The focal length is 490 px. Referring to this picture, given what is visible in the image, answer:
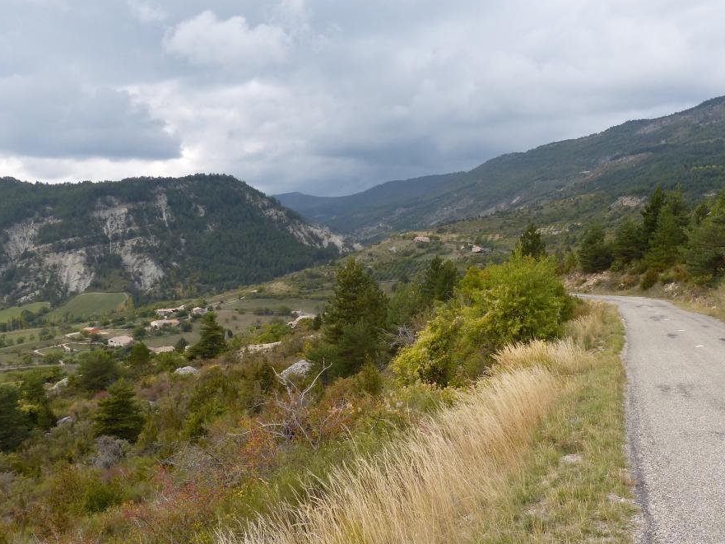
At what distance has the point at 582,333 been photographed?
1552 centimetres

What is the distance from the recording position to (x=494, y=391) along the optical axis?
26.0ft

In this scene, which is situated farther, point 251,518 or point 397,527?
point 251,518

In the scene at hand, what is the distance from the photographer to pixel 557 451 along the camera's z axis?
5441 millimetres

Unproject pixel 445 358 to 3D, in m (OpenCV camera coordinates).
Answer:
(2.46, 2.58, 14.01)

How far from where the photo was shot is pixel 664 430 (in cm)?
601

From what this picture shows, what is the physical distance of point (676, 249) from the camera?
1629 inches

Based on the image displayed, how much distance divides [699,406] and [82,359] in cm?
6316

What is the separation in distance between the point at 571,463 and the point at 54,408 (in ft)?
178

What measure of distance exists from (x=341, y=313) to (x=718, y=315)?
2514 cm

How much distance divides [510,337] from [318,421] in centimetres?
755

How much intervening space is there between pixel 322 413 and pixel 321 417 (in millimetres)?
458

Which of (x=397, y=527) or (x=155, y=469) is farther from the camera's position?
(x=155, y=469)

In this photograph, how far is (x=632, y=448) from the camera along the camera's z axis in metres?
5.39

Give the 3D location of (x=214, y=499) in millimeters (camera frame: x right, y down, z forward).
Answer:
(-2032, 3170, 6732)

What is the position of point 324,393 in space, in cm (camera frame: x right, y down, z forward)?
(-124, 419, 1642)

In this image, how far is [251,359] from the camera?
4498 cm

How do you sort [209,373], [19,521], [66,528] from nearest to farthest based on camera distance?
1. [66,528]
2. [19,521]
3. [209,373]

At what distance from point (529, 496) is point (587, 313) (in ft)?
65.1

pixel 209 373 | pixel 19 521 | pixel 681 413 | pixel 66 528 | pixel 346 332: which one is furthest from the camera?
pixel 209 373

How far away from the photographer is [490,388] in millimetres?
8215

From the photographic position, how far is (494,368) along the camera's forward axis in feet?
36.1

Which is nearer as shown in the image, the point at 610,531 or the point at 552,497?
the point at 610,531
